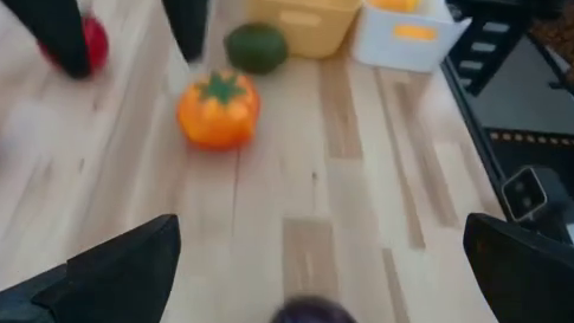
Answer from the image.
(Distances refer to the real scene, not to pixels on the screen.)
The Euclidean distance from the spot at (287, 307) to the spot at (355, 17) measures 36.0 centimetres.
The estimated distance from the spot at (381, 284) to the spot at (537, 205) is 16.4 centimetres.
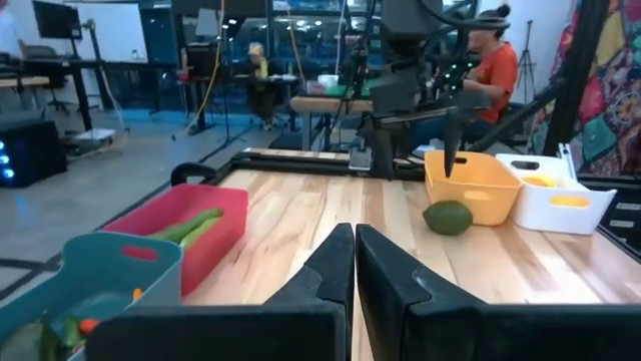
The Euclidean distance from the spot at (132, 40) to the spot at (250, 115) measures 159.4 centimetres.
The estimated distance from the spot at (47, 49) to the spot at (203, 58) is 145.8 centimetres.
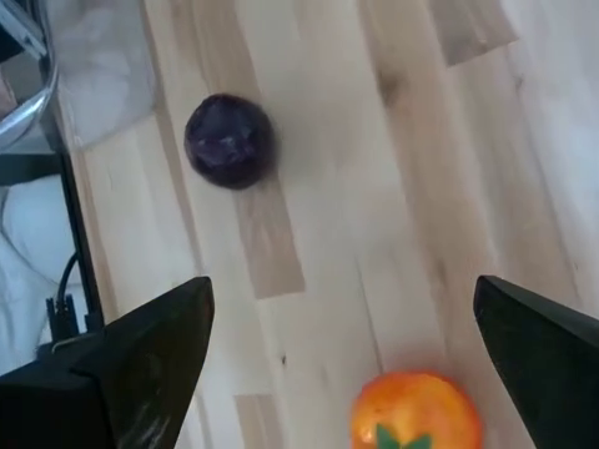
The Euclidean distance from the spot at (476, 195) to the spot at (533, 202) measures 3.1 centimetres.
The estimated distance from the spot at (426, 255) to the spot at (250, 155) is 12.9 centimetres.
